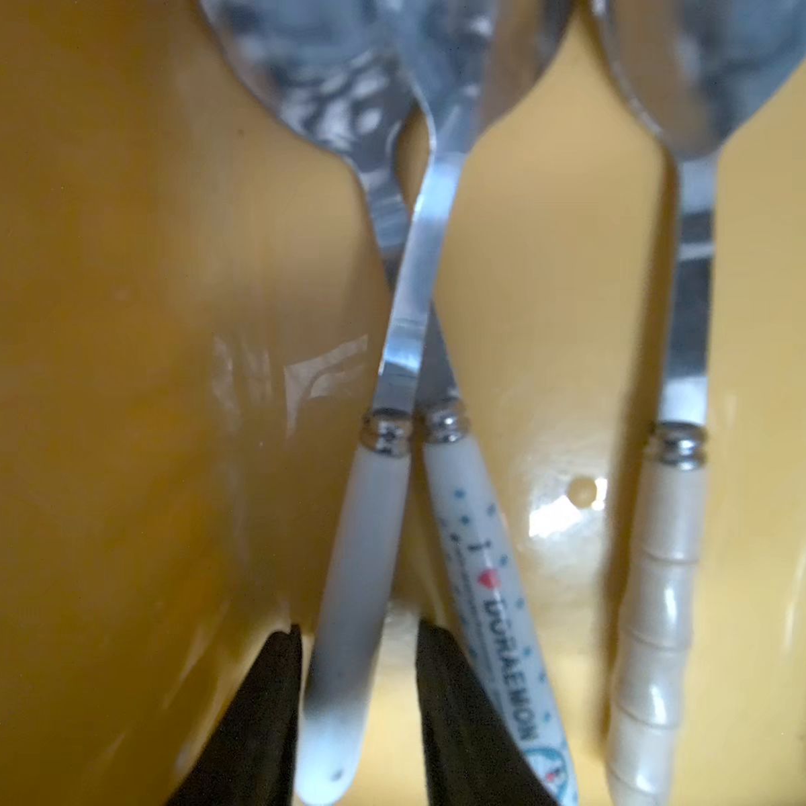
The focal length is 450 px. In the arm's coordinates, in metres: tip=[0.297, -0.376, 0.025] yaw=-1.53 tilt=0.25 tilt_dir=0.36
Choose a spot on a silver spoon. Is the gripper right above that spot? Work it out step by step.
Silver spoon: pixel (700, 57)
Spot straight below the gripper: (351, 647)
Gap right in the picture: about 0.052 m
Gap up in the picture: about 0.099 m
Picture right, in the arm's axes = (cos(yaw), sin(yaw)) = (cos(-1.53), sin(-1.53)) = (0.041, -0.999)
Picture up, in the arm's axes = (-sin(yaw), cos(yaw)) = (0.999, 0.041)
Move = gap right * picture right + gap up * picture up = 0.052 * (0.041, -0.999) + 0.099 * (0.999, 0.041) = (0.101, -0.048) m
Goal = tip + move = (0.297, -0.376) + (0.101, -0.048) = (0.398, -0.424) m
Distance to move = sqrt(0.101^2 + (-0.048)^2) = 0.112 m
Lined up (within 0.02 m)? 0.112 >= 0.02, so no
